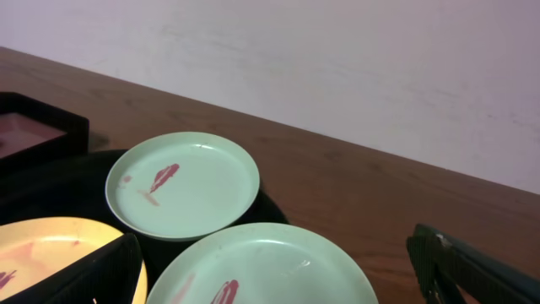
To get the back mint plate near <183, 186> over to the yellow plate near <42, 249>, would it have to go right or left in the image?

left

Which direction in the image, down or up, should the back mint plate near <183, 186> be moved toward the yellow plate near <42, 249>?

down

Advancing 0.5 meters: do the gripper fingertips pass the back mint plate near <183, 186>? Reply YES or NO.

YES

